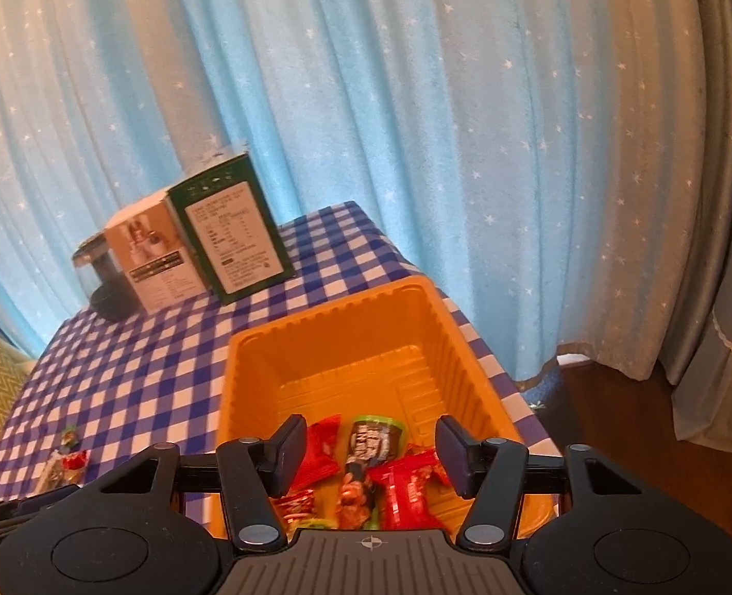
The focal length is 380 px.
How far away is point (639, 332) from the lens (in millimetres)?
996

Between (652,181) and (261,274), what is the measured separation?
0.945 meters

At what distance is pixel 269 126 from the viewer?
30.82 inches

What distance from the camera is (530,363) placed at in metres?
1.090

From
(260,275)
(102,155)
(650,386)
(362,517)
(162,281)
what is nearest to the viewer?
(362,517)

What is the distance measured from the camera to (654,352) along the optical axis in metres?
0.987

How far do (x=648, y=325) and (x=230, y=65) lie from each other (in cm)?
132.5

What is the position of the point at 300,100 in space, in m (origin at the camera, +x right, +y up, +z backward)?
(-0.131, 0.397, -0.695)

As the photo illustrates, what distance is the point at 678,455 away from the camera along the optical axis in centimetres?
82.3

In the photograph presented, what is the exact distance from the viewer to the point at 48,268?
0.930 m

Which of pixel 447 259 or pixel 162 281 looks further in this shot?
pixel 447 259

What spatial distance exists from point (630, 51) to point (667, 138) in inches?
9.03

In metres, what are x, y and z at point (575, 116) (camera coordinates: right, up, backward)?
(0.474, 0.427, -0.724)

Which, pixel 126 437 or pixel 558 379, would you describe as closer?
pixel 126 437

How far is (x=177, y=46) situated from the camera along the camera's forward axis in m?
0.579

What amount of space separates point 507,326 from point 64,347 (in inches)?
43.89

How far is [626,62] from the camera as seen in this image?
630 mm

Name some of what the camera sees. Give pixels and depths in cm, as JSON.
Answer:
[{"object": "orange plastic tray", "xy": [331, 310], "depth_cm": 38.7}, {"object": "dark packet", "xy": [370, 444], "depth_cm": 29.9}]
